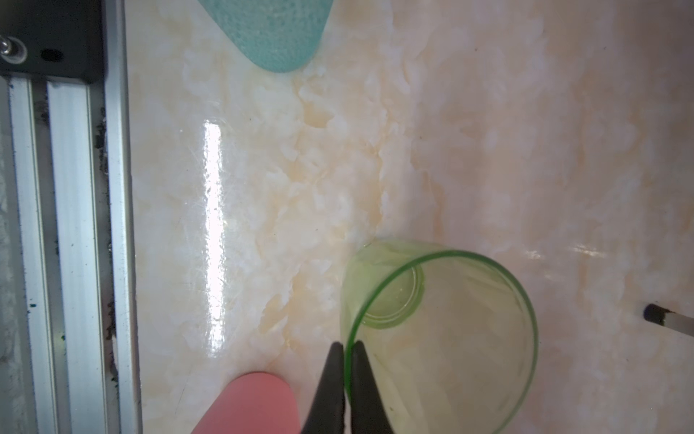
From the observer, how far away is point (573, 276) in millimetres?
213

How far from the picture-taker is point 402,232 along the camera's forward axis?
185 millimetres

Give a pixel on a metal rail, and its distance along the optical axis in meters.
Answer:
(75, 225), 0.153 meters

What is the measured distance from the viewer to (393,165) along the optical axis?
0.179 metres

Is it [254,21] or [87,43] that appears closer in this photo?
[254,21]

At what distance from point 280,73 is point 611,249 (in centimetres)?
30.8

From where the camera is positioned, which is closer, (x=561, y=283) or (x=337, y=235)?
(x=337, y=235)

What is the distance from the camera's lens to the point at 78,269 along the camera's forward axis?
0.156 metres

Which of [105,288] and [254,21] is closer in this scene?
[254,21]

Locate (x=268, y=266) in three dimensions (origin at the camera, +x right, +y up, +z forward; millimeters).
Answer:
(-55, -32, 173)

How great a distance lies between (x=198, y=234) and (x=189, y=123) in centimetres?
6.8

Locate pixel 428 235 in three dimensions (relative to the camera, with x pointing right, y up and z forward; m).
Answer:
(0.065, -0.013, 0.189)

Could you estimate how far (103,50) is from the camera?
0.146 metres

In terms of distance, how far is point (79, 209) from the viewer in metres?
0.153

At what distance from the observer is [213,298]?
170 mm

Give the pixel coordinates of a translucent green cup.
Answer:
[450,337]

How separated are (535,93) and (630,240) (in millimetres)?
157

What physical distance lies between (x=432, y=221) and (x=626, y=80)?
19.7 centimetres

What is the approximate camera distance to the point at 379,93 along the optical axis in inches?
6.76
